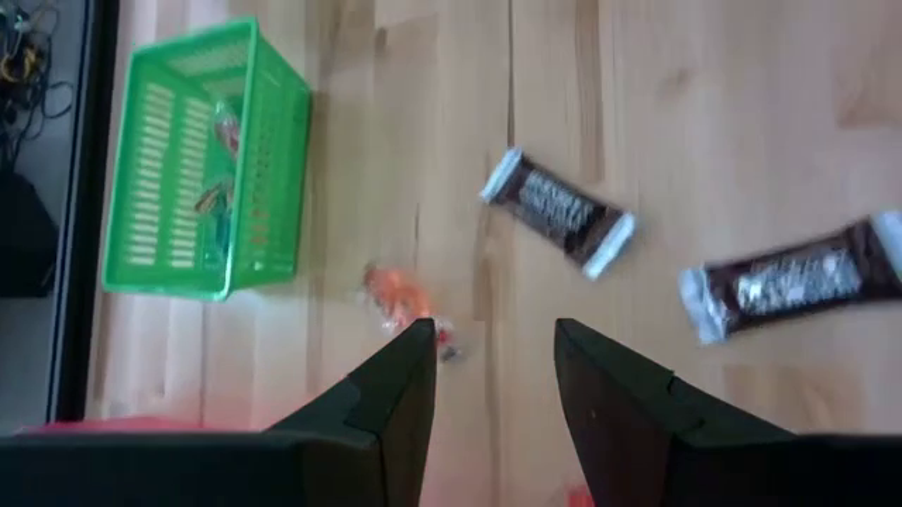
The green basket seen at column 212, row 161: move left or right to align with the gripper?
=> Right.
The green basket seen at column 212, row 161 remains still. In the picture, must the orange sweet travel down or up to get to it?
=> Up.
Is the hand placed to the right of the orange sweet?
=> Yes.
